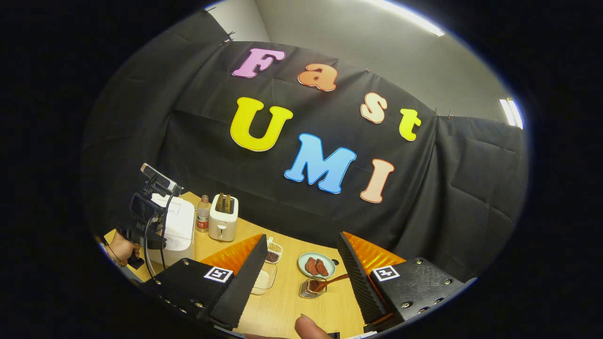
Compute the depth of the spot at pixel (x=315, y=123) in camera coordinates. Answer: The camera is separated from the spot at pixel (x=315, y=123) by 791 millimetres.
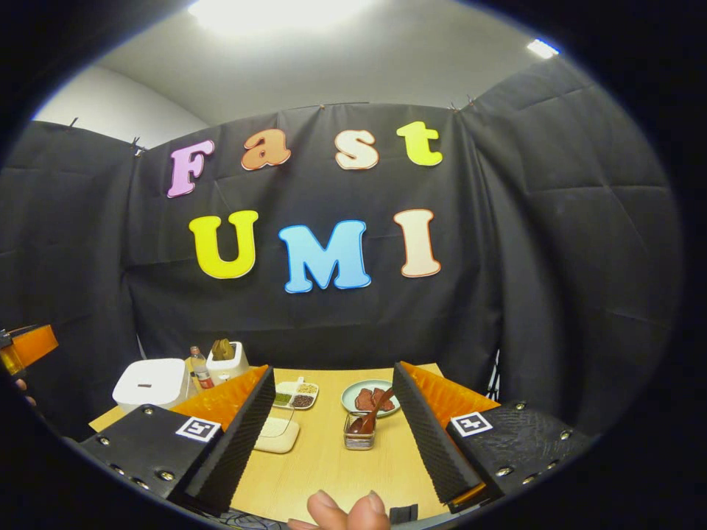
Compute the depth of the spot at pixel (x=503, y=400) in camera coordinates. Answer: The camera is separated from the spot at pixel (x=503, y=400) by 633 millimetres.
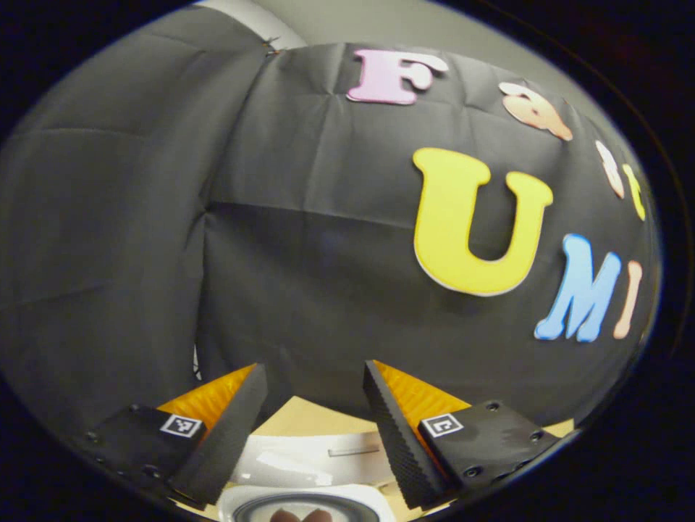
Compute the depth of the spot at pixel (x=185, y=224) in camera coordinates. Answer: The camera is separated from the spot at pixel (x=185, y=224) by 506 millimetres.
